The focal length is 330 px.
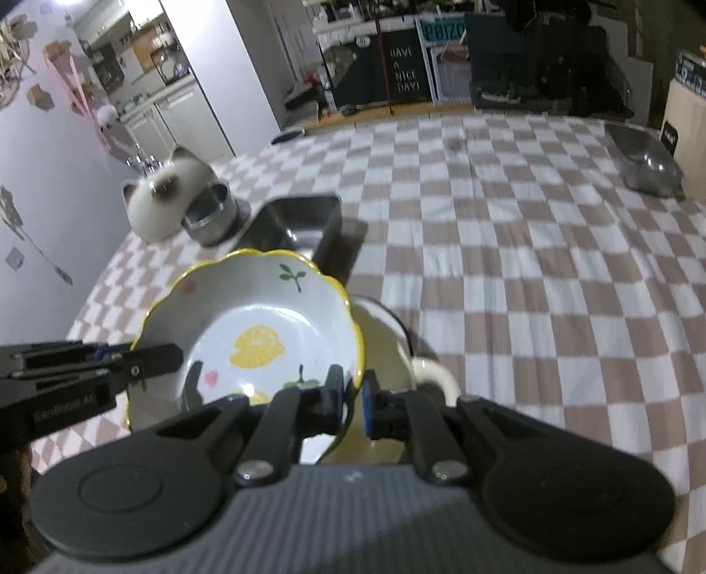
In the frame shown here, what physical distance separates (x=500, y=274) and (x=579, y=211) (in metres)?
0.151

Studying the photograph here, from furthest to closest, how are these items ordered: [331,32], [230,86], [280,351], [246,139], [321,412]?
[246,139]
[230,86]
[331,32]
[280,351]
[321,412]

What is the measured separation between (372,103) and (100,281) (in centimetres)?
189.5

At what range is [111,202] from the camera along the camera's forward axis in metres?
0.920

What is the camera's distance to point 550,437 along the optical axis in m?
0.063

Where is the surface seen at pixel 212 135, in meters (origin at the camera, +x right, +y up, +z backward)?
(-1.071, 1.256, -2.077)

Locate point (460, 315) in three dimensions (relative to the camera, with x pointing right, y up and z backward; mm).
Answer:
(93, -11, -280)

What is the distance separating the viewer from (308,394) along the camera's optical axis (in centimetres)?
10.0

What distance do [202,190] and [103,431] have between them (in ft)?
1.260

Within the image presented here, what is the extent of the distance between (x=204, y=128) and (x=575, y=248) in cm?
253.0

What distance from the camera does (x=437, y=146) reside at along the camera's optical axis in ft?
1.494

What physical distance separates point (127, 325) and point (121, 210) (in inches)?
34.36

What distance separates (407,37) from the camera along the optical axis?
4.576ft

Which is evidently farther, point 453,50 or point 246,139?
point 246,139

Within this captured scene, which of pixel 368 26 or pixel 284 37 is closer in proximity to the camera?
pixel 368 26

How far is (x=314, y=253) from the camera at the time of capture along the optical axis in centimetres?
31.6

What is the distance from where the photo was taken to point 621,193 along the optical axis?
0.312 metres

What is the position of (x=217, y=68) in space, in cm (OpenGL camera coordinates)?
(-89.9, 152.3, -159.9)

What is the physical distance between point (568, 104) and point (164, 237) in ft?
5.809

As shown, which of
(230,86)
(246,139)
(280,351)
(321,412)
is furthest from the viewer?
(246,139)

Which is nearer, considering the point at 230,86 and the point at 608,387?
the point at 608,387

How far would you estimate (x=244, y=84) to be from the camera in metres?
1.700

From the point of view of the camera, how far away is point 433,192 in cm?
39.2
